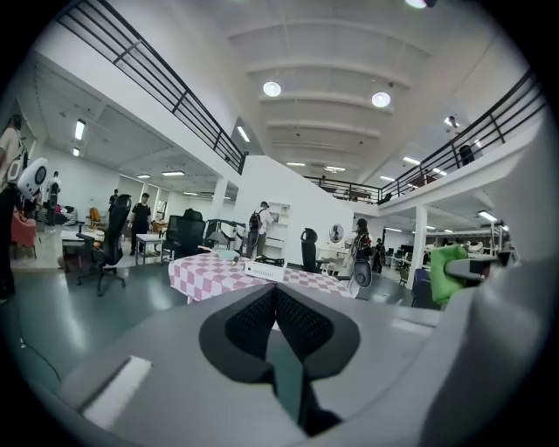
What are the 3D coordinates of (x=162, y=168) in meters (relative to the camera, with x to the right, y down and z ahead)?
(-3.948, -1.860, 3.605)

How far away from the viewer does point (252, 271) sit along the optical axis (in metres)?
0.804

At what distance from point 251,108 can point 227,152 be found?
2.240m

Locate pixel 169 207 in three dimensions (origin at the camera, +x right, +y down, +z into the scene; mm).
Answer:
(-5471, -695, 5690)

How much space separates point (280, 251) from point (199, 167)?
3620 mm

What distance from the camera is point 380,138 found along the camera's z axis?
4.462 meters

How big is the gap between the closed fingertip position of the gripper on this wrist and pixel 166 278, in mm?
2420

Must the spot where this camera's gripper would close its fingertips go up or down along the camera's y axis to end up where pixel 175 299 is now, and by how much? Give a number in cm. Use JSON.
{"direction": "down", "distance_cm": 91.3}

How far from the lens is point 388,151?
4197 mm

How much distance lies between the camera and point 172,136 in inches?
72.23

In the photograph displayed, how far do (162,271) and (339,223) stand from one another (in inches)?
175.51

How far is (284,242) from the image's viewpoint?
3.865m

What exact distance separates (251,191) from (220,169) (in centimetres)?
125.6

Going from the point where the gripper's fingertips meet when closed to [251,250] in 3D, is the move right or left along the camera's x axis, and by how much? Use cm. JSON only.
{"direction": "left", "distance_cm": 64.1}

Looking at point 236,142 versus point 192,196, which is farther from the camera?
point 192,196

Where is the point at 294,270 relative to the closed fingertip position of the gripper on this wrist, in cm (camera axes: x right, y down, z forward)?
(16.7, 39.1, 102.0)

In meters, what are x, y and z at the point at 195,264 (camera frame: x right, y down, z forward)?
(-0.535, 0.296, 0.777)

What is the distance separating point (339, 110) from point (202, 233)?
20.692 ft

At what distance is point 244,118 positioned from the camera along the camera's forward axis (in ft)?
13.322

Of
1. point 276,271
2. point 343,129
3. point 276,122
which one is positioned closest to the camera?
point 276,271

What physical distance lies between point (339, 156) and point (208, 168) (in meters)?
6.601

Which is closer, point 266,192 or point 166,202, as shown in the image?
point 266,192

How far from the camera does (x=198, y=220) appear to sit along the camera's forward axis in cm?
210.1

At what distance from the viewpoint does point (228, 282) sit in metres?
0.665

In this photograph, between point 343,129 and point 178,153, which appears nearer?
point 178,153

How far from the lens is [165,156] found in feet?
8.590

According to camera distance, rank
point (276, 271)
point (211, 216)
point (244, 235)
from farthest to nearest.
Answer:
point (244, 235) > point (211, 216) > point (276, 271)
